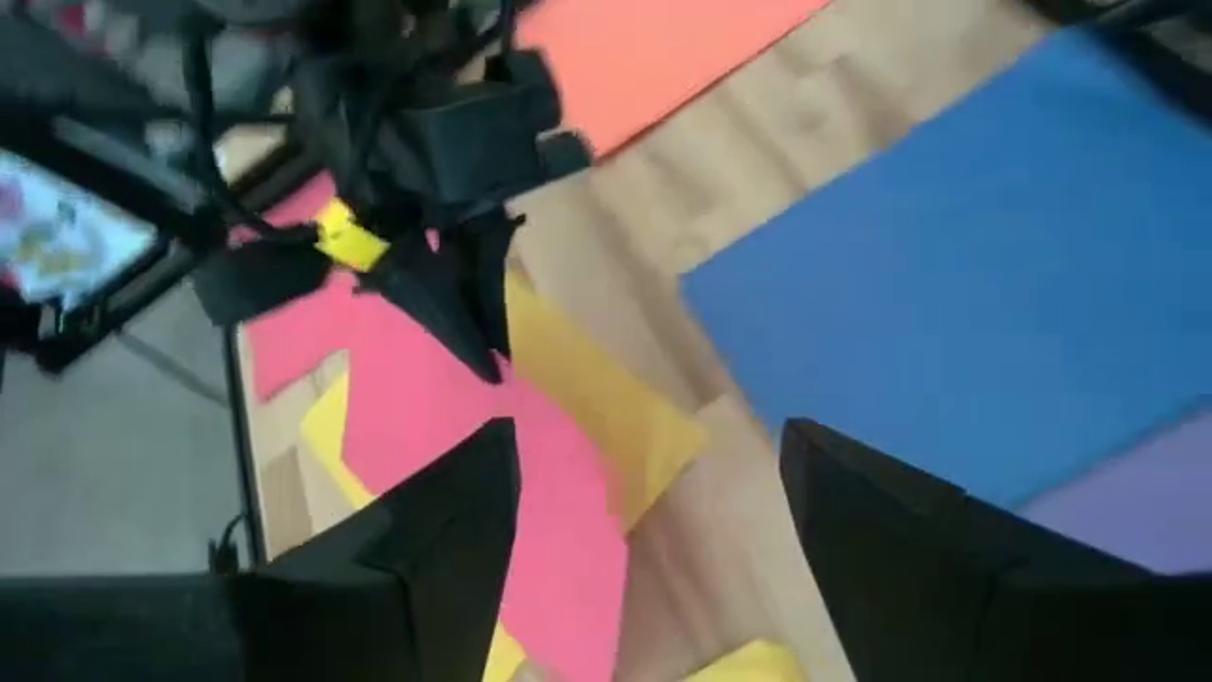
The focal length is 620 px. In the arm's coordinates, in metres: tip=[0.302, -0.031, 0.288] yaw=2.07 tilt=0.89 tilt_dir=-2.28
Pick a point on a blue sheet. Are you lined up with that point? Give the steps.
Blue sheet: pixel (961, 311)
Spot straight below the gripper: (826, 584)
Offset right in the image: about 0.102 m
Offset up in the image: about 0.154 m
Image right, in the arm's axes = (cos(yaw), sin(yaw)) = (cos(2.07), sin(2.07)) = (-0.479, 0.878)
Image up, in the arm's axes = (-sin(yaw), cos(yaw)) = (-0.878, -0.479)
Move = offset right * image right + offset up * image up = 0.102 * (-0.479, 0.878) + 0.154 * (-0.878, -0.479) = (-0.184, 0.016) m
Target = tip + move = (0.302, -0.031) + (-0.184, 0.016) = (0.118, -0.015) m
Length of the move = sqrt((-0.184)^2 + 0.016^2) = 0.185 m
Lined up (within 0.02 m)? 0.185 >= 0.02, so no
